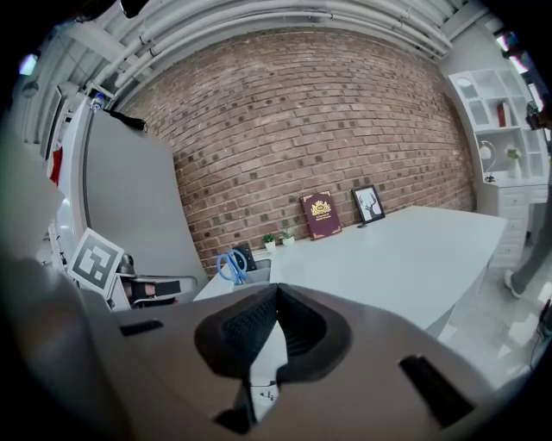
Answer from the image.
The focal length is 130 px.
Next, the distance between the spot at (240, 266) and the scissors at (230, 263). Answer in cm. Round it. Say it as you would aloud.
Four centimetres

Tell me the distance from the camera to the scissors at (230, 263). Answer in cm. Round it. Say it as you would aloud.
Twenty-eight centimetres

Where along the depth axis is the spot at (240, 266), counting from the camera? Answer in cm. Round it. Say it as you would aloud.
Thirty-one centimetres

